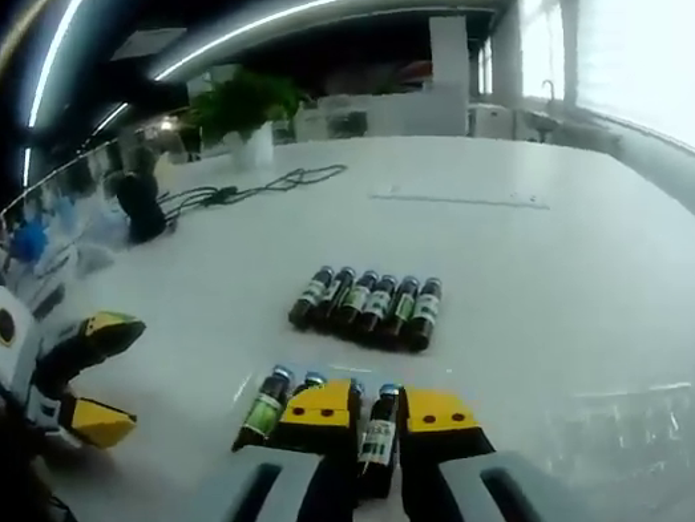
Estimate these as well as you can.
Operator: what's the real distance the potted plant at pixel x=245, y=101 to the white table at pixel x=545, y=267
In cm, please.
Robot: 78.2cm
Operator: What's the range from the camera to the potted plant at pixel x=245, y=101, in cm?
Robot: 65.0cm
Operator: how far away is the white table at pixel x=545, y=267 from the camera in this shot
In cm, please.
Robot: 23.6cm
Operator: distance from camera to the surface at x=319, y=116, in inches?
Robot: 155.7in
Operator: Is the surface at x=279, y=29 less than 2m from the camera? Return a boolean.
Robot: false
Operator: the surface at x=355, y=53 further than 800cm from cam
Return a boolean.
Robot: false
